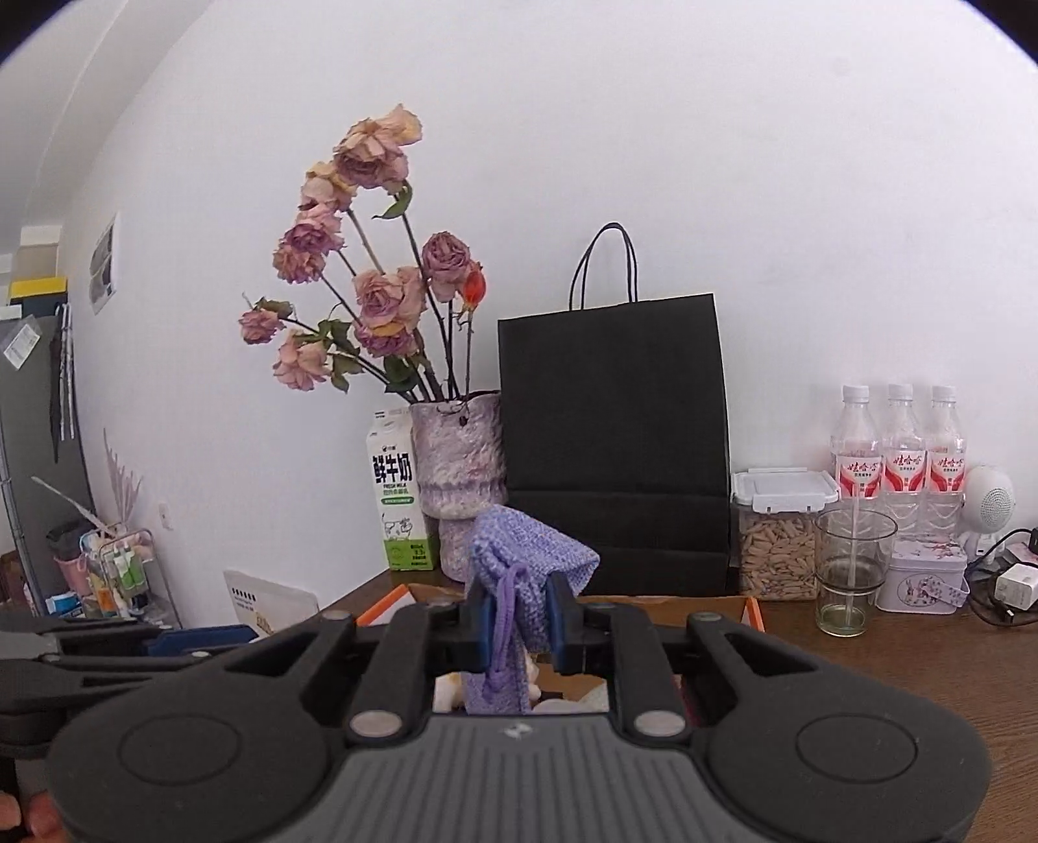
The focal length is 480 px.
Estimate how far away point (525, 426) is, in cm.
53.9
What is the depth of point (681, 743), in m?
0.052
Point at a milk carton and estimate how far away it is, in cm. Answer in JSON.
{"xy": [409, 539], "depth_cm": 66.8}
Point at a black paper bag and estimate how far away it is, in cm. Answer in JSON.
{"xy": [614, 417], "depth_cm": 49.2}
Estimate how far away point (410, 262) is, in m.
0.666
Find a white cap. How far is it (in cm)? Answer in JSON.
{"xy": [852, 393], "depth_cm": 43.3}
